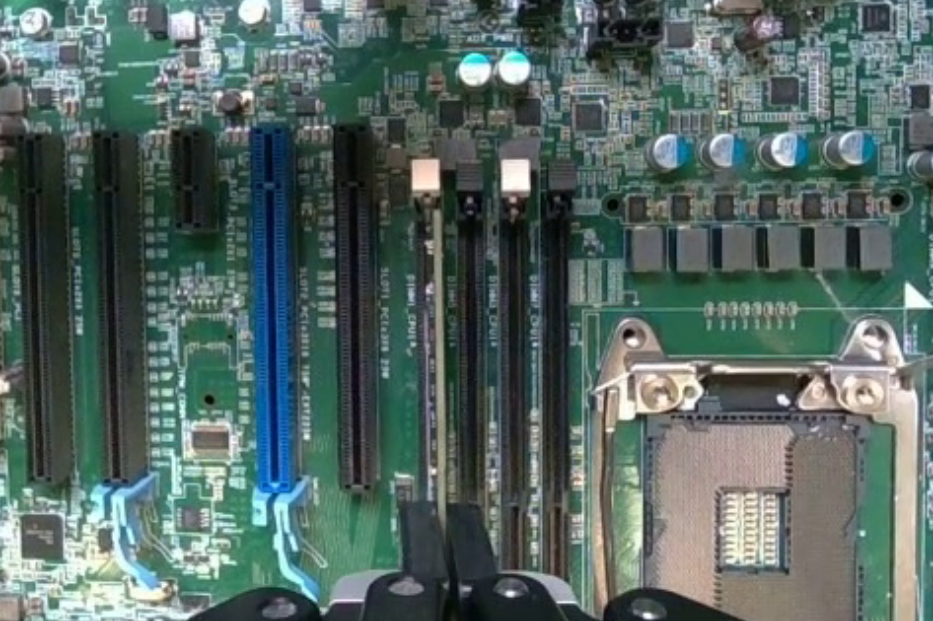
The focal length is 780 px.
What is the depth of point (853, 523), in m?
0.18
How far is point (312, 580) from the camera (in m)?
0.20
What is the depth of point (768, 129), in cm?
18.6
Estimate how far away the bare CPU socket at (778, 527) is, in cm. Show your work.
True size ≈ 4.9 cm
Edge pixels: (647, 522), (852, 531)
Apparent size = √((852 − 647)² + (531 − 522)²) = 205 px
Depth = focal length × true size ÷ apparent size = 780 × 4.9 ÷ 205 = 18.6 cm
